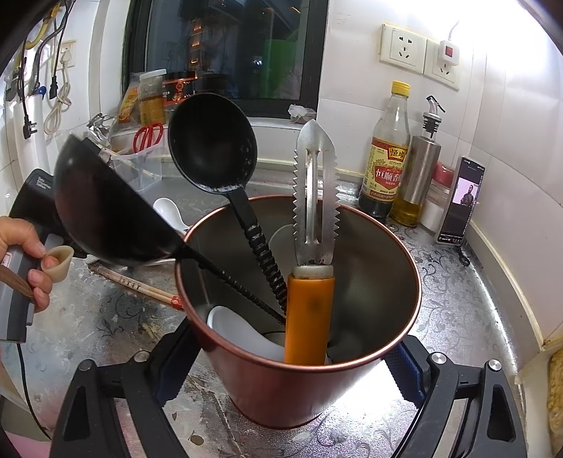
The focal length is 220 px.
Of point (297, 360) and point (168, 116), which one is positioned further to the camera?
point (168, 116)

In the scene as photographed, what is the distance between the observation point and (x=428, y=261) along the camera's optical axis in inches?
11.60

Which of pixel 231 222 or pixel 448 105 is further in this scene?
pixel 448 105

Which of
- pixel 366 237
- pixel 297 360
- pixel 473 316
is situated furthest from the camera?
pixel 473 316

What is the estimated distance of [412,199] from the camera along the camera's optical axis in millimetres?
355

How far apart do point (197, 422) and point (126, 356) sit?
0.095m

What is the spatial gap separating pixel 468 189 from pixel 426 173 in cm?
8.4

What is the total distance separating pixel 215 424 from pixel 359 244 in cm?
16.8

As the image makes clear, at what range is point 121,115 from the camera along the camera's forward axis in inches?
18.27

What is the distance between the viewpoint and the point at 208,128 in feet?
0.327

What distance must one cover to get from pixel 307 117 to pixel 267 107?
0.407ft

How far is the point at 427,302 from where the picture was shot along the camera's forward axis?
22.9 cm

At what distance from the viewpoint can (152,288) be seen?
218mm

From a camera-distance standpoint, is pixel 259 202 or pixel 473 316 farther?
pixel 473 316

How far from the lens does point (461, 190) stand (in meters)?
0.289

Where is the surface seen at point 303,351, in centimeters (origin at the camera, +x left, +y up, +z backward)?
(-0.9, -5.0, -8.3)

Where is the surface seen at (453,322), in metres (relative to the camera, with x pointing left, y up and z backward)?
(-0.214, -0.112, -0.200)

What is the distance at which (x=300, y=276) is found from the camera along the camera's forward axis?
0.085m

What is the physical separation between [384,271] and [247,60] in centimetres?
58.7

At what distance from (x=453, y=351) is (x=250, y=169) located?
0.270 metres

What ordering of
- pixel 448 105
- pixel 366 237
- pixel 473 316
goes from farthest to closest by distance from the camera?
pixel 448 105 → pixel 473 316 → pixel 366 237

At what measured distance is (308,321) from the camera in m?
0.083

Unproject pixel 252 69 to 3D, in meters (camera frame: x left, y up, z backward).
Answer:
(0.074, 0.406, -0.462)
